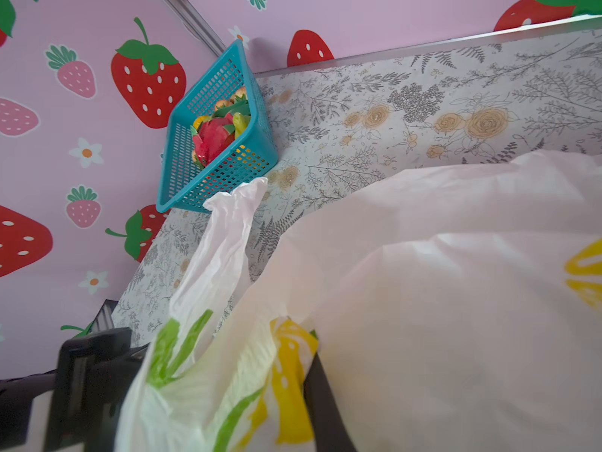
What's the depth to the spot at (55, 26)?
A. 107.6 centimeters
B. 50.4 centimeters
B.

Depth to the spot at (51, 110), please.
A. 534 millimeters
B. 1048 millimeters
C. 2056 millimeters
A.

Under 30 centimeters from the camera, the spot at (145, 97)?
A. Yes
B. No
B.

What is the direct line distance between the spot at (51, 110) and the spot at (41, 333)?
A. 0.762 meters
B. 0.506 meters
B.

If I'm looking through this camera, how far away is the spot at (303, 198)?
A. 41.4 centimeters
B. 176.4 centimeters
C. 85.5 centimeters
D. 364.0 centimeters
A.

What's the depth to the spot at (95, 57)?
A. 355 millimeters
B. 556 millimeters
B.

